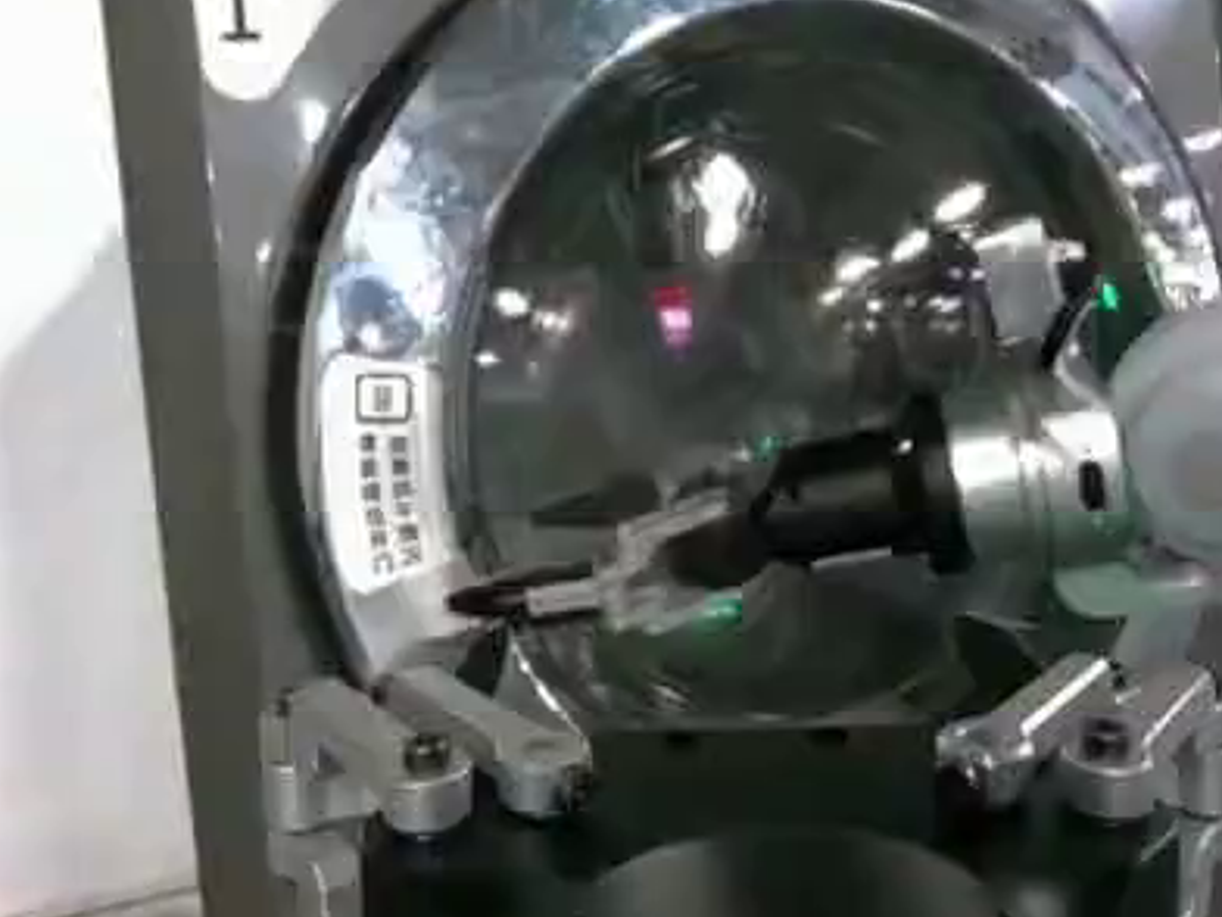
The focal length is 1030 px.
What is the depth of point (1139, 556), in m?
0.38
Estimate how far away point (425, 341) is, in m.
0.47
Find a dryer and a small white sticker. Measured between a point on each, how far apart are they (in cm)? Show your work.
Dryer: pixel (606, 95), depth ≈ 51.4 cm
Small white sticker: pixel (375, 397), depth ≈ 46.2 cm
Gap in the image plane ≈ 18.1 cm
Depth gap = 51.4 − 46.2 = 5.2 cm
Straight-line distance = √(gap in the image plane² + depth gap²) = √(18.1² + 5.2²) = 18.8 cm
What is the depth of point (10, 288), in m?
0.93
